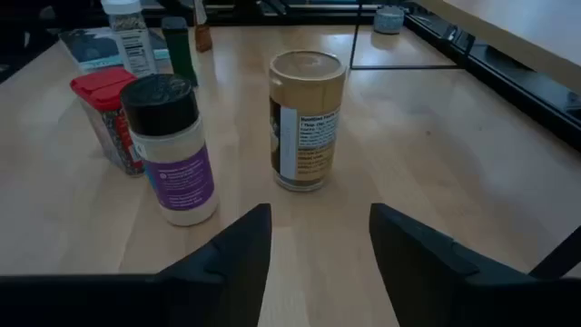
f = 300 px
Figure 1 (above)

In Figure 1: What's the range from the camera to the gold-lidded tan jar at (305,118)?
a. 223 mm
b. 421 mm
a. 223 mm
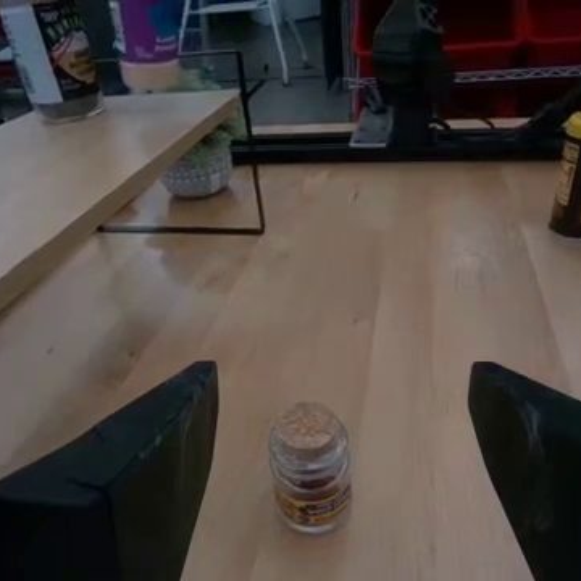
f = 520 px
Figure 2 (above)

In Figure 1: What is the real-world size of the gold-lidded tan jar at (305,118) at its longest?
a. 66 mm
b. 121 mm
b. 121 mm
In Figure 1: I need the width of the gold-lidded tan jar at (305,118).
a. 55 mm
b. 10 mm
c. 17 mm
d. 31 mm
a. 55 mm
